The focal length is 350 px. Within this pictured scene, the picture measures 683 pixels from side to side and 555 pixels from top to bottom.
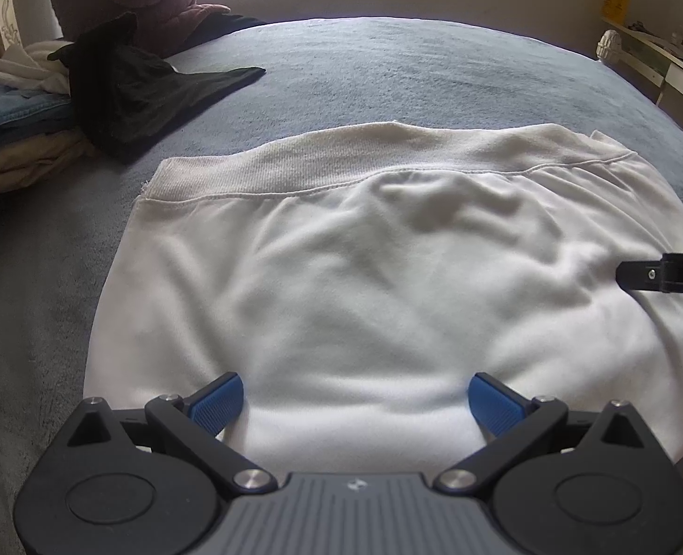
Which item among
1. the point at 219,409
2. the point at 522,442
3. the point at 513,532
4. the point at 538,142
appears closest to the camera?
the point at 513,532

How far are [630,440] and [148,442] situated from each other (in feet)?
0.44

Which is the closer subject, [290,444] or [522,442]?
[522,442]

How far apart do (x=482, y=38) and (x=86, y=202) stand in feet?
2.53

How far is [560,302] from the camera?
15.9 cm

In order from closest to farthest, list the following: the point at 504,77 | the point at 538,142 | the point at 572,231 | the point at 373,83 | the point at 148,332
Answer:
1. the point at 148,332
2. the point at 572,231
3. the point at 538,142
4. the point at 373,83
5. the point at 504,77

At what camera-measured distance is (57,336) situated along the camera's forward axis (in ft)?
0.53

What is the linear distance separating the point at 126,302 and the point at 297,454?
0.12 m

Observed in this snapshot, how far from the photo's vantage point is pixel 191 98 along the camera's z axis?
1.082ft

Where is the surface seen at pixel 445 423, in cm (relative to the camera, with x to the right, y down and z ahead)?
(4.1, 5.8, 12.6)

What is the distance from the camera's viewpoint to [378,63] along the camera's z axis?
0.41 metres

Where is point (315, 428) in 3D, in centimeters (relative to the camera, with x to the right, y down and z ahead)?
(-1.0, 5.8, 12.6)

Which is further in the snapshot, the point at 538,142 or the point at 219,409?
the point at 538,142

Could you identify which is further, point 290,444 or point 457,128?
point 457,128

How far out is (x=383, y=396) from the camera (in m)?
0.14

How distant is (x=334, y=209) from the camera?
0.20 m

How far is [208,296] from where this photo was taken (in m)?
0.17

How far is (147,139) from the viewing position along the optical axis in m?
0.29

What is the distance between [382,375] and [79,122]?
0.40 m

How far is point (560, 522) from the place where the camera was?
1.54 inches

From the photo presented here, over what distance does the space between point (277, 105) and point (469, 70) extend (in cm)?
29.4

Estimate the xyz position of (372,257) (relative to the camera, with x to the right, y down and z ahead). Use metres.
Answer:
(0.016, -0.010, 0.180)

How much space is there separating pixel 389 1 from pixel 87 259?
59.22 inches
